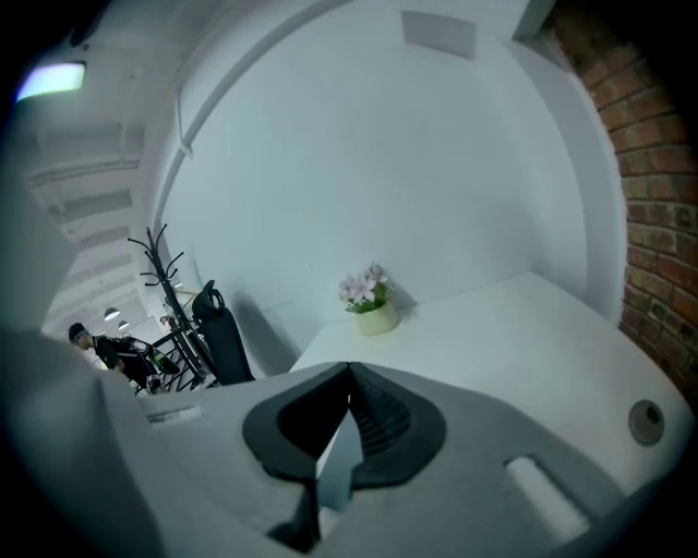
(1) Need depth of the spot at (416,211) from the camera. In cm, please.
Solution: Looking through the camera, the spot at (416,211) is about 46 cm away.
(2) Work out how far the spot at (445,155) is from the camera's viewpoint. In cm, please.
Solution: In this image, the depth of the spot at (445,155) is roughly 37 cm.
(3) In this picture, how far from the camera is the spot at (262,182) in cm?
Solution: The camera depth at the spot at (262,182) is 61 cm.
